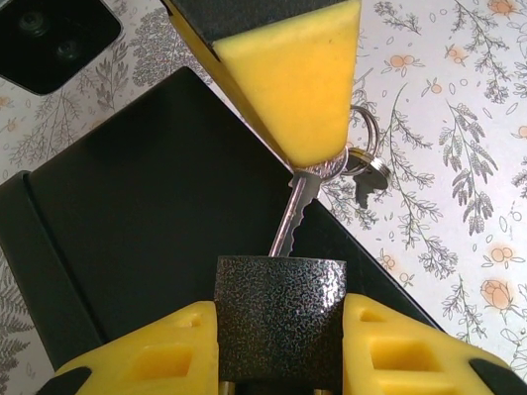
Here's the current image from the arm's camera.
The breadth of the padlock is about 2.6 cm.
The nearer to the camera, of the black box and the padlock, is the padlock.
In this image, the depth of the slim silver key is roughly 10.4 cm.
